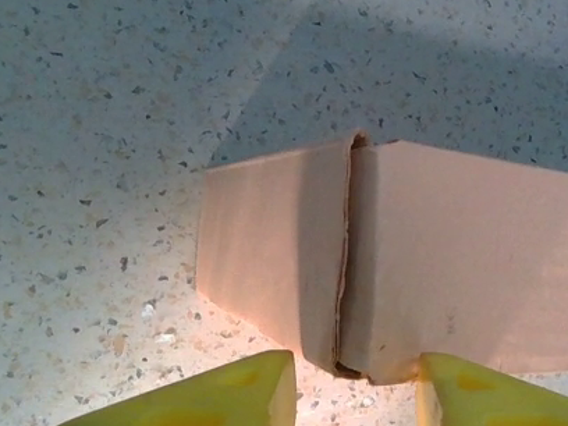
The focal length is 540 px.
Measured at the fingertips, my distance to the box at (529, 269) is 47 mm.
